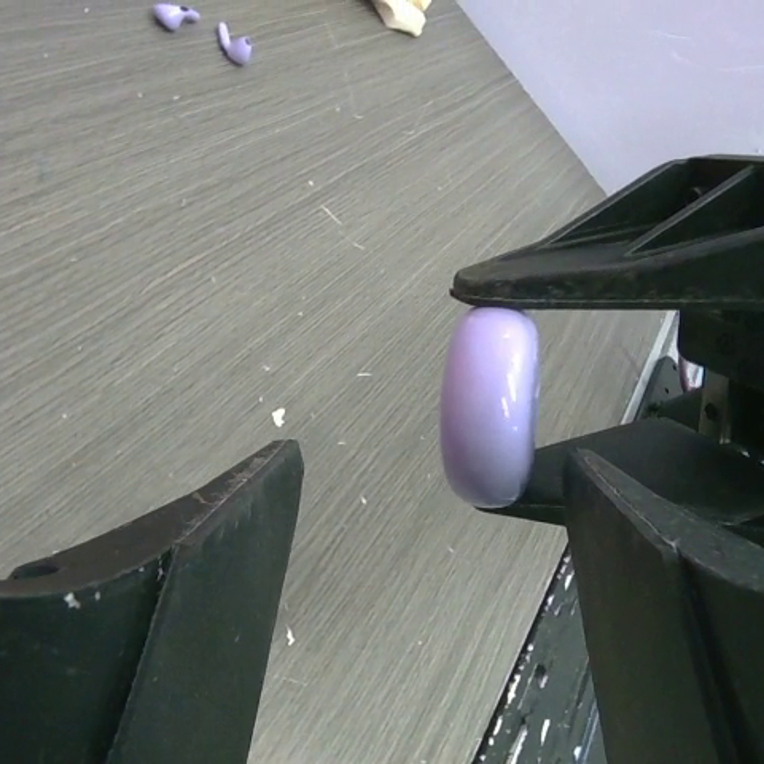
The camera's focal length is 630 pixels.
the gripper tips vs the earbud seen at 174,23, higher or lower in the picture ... lower
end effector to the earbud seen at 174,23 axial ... 32.8 cm
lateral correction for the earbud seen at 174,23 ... left
